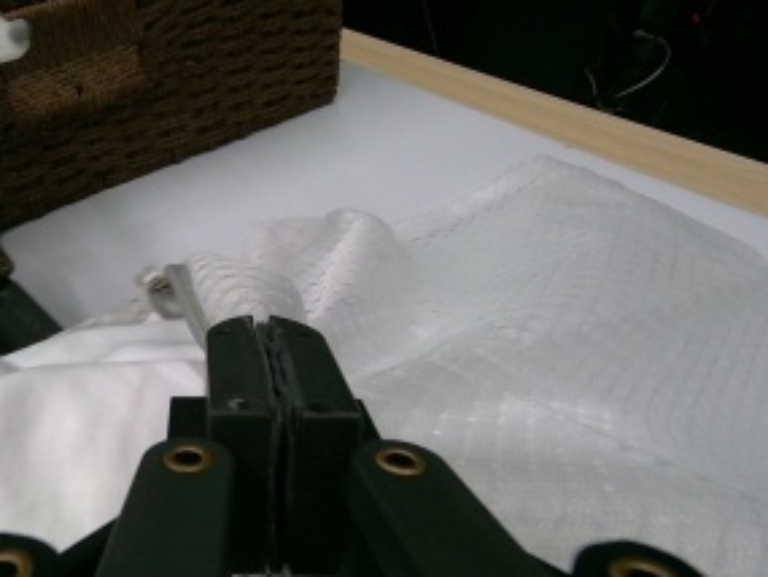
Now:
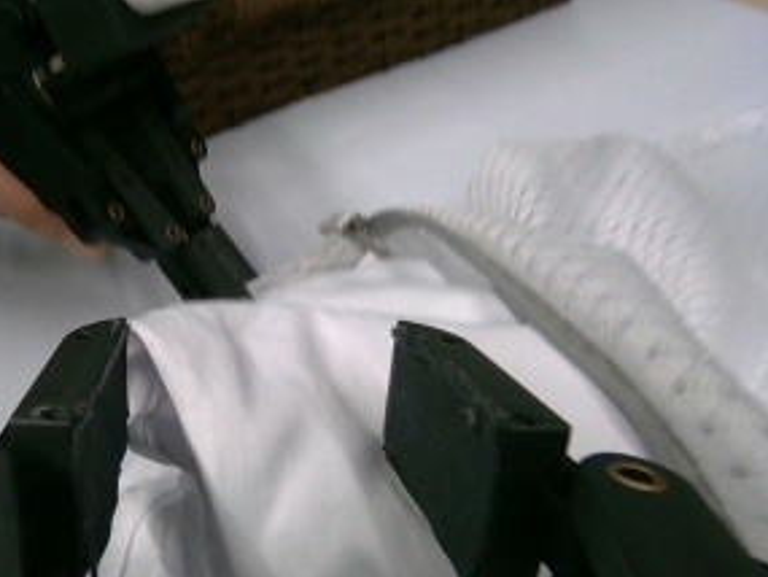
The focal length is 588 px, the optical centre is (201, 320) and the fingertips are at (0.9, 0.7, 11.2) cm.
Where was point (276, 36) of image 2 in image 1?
[62, 135]
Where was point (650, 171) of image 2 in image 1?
[365, 239]
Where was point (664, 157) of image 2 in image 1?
[384, 227]
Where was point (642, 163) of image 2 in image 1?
[361, 232]
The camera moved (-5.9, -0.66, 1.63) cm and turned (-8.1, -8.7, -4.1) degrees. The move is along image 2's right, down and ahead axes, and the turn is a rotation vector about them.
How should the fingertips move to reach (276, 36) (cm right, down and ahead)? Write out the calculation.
Match in image 1: (62, 135)
Lens distortion: small
Without the rotation = (62, 135) rotated by (8.1, 8.7, 4.1) degrees = (165, 37)
Shift in x = 165 − 276 = -111 px
Pixels from centre = 165 − 201 = -36 px
Depth = (focal length × move right − pixels from centre × move ahead) / shift = (588 × (-5.9) − (-36) × 1.63) / (-111) = (-3469.2 − (-58.68)) / (-111) = -3410.52 / (-111) = 30.7 cm
Right of the camera = (x − centre x) × depth / focal length = (276 − 201) × 30.7 / 588 = 3.9 cm
Down from the camera = (y − centre y) × depth / focal length = (36 − 320) × 30.7 / 588 = -14.8 cm
Offset = (right, down, depth) − fingertips = (3.9, -14.8, 30.7) − (0.9, 0.7, 11.2) = (3.0, -15.5, 19.5) cm
Would closing now pinch that exact spot? no
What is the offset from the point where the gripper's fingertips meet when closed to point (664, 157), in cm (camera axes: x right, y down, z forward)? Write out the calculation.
Match in image 1: (384, 227)
Lens distortion: small
Without the rotation = (384, 227) rotated by (8.1, 8.7, 4.1) degrees = (506, 148)
Shift in x = 506 − 664 = -158 px
Pixels from centre = 506 − 201 = 305 px
Depth = (focal length × move right − pixels from centre × move ahead) / shift = (588 × (-5.9) − 305 × 1.63) / (-158) = (-3469.2 − 497.15) / (-158) = -3966.35 / (-158) = 25.1 cm
Right of the camera ≈ 20.0 cm
Down from the camera ≈ -7.0 cm
Offset = (right, down, depth) − fingertips = (20.0, -7.0, 25.1) − (0.9, 0.7, 11.2) = (19.1, -7.7, 13.9) cm
Would closing now pinch that exact spot? no
